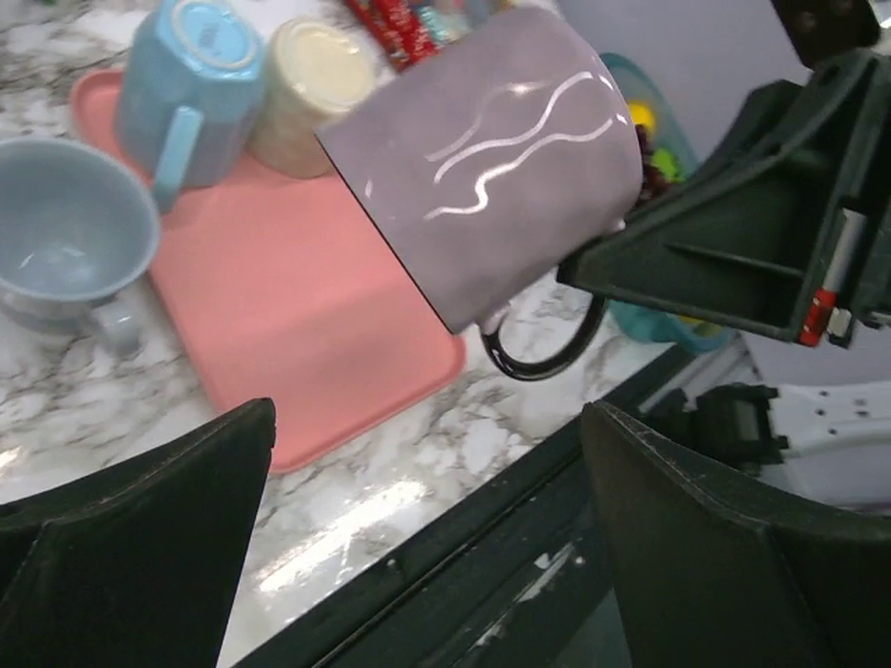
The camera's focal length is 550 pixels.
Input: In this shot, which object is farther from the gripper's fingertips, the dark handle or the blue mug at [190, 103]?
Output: the blue mug
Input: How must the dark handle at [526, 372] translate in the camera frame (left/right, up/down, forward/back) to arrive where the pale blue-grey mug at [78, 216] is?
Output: left 23.6 centimeters, up 8.1 centimeters, forward 7.8 centimeters
